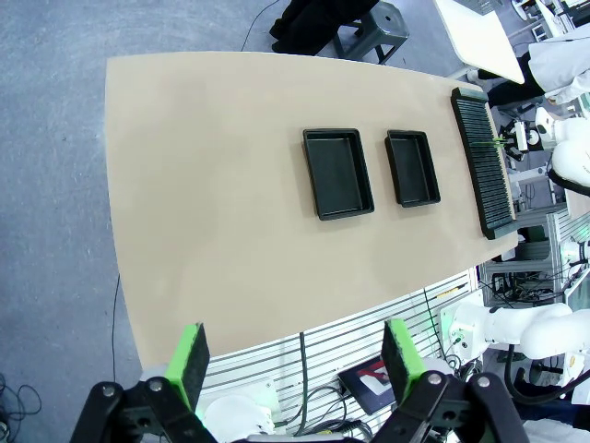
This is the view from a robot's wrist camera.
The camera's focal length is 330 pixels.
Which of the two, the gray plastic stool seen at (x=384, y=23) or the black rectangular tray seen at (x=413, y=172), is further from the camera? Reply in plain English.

That would be the gray plastic stool.

